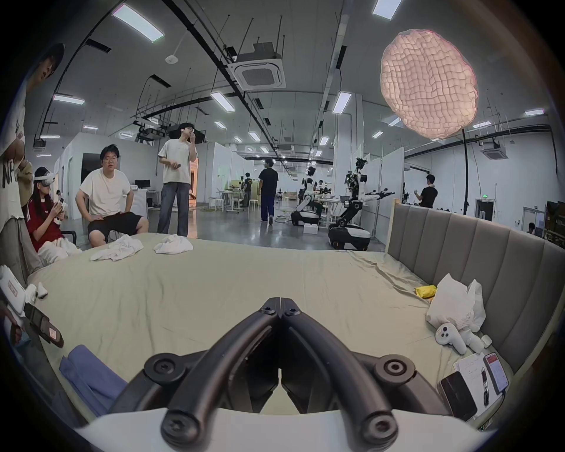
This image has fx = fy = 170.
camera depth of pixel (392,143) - 18.4ft
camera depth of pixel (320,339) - 0.2ft
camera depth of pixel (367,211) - 12.2ft
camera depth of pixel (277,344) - 0.3ft
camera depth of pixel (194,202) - 22.0ft
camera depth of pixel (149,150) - 17.0ft
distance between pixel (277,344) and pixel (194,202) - 25.4ft
